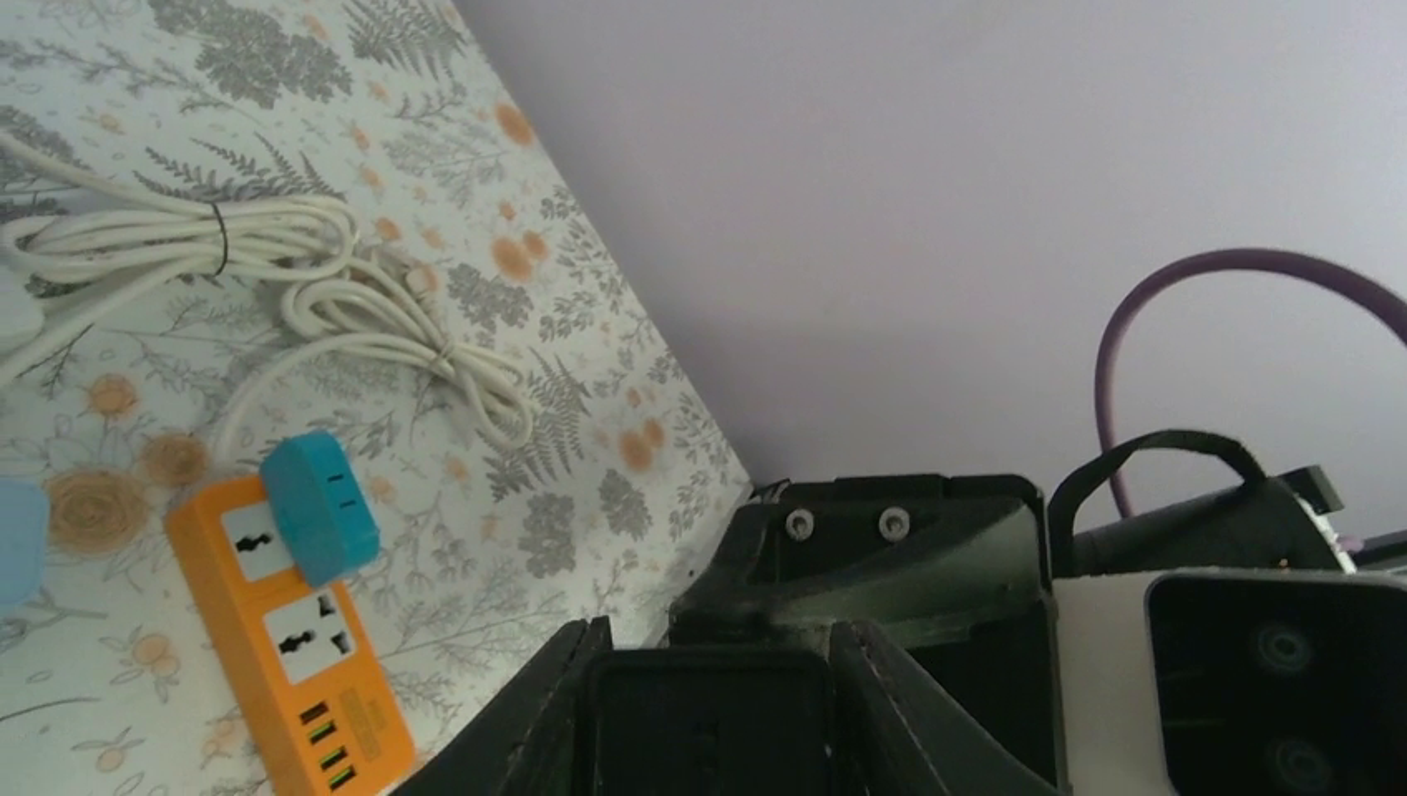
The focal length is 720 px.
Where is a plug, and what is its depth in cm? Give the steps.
Location: (329, 531)
Edges: (288, 440), (345, 572)
Size in pixels = √((345 − 288)² + (572 − 440)²) = 144 px
Real size ≈ 6.3 cm
Depth = focal length × real size / size in pixels = 720 × 6.3 / 144 = 31.5 cm
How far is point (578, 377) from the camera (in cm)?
61.4
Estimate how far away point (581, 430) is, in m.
0.591
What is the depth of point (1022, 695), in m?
0.137
